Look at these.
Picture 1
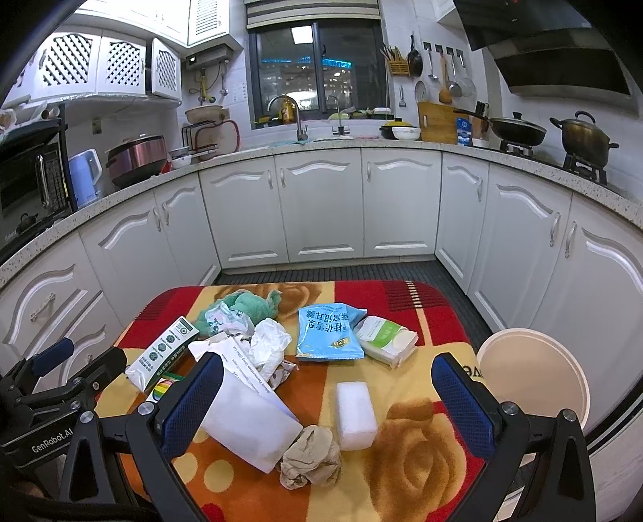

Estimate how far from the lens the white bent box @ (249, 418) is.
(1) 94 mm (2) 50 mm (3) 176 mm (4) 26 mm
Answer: (3)
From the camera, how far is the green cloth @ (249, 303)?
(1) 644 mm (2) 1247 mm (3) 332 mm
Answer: (3)
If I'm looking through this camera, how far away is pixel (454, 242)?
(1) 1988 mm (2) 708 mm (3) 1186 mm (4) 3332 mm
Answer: (3)
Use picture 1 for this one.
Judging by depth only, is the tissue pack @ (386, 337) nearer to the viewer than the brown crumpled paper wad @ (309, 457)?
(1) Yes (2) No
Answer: (2)
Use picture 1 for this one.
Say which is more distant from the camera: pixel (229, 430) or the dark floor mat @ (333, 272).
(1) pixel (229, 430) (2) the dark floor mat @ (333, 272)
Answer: (2)
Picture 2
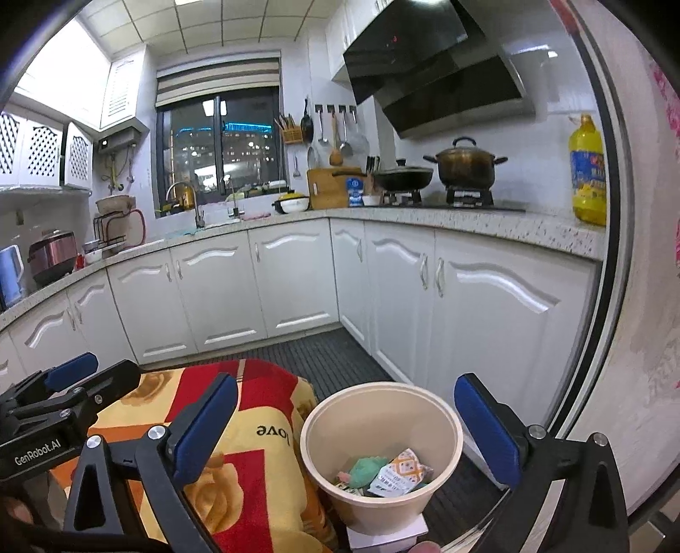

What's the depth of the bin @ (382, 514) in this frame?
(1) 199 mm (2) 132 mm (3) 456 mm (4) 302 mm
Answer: (4)
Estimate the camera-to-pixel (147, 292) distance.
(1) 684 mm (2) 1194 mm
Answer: (2)
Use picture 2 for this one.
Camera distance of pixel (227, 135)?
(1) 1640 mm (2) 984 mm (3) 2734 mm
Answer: (1)
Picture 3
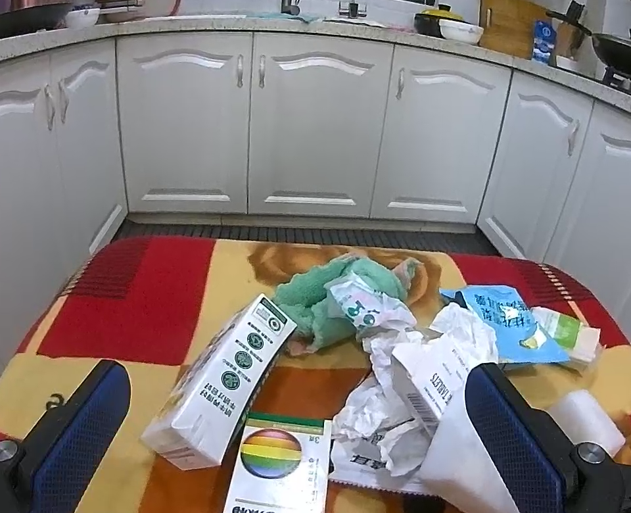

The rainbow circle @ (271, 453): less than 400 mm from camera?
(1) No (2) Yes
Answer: (2)
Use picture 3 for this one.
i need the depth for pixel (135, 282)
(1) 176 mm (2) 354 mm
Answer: (2)
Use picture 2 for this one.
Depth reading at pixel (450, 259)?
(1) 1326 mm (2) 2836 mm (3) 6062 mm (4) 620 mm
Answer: (4)
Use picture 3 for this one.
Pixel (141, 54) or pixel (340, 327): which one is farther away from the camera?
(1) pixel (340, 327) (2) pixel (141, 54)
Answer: (2)
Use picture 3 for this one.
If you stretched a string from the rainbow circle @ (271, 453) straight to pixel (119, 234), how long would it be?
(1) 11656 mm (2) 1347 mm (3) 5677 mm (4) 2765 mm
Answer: (2)
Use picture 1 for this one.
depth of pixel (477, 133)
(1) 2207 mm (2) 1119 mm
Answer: (2)
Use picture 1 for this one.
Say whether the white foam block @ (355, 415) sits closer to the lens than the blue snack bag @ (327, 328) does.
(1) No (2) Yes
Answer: (2)
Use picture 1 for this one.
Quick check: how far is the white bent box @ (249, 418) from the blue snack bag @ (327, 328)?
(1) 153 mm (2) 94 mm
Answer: (1)
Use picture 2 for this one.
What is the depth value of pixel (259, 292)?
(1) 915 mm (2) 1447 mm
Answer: (2)
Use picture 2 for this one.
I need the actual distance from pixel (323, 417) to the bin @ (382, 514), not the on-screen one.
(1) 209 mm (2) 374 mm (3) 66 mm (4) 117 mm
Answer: (1)
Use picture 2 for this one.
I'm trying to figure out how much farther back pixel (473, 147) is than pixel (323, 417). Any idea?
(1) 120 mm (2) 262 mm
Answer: (2)
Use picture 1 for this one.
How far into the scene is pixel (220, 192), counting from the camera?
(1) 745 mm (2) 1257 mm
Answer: (2)
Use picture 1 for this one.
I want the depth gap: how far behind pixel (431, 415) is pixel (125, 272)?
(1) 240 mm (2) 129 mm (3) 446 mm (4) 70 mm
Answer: (3)
